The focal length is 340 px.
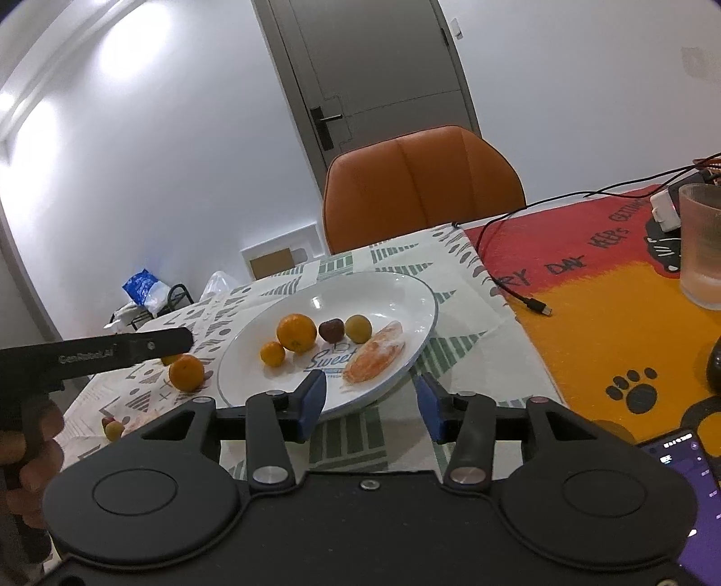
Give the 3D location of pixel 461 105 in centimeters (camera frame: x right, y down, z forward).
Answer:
(45.6, -97.0, 145.6)

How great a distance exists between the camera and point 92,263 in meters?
1.745

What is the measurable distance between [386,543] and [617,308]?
0.303 metres

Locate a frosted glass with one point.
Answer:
(700, 245)

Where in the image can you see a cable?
(517, 293)

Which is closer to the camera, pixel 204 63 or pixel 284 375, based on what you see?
pixel 284 375

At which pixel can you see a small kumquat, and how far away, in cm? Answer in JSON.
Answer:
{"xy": [272, 353], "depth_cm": 30.3}

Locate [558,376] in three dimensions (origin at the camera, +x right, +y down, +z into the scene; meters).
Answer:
(0.136, 0.057, 0.213)

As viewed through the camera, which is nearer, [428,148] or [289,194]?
[428,148]

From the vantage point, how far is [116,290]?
184.2cm

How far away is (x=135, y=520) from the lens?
3.6cm

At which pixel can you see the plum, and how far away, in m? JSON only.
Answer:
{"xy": [331, 330], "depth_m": 0.318}

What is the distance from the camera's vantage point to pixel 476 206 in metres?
0.758

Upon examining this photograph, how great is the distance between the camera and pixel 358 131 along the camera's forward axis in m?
1.519

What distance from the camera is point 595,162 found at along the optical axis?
0.730 metres

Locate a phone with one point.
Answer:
[685,469]

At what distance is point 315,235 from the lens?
5.689 ft

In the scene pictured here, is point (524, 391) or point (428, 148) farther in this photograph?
point (428, 148)

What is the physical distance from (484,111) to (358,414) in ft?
5.204

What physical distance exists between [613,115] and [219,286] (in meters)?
1.806

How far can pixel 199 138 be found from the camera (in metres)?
1.481

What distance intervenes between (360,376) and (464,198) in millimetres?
629
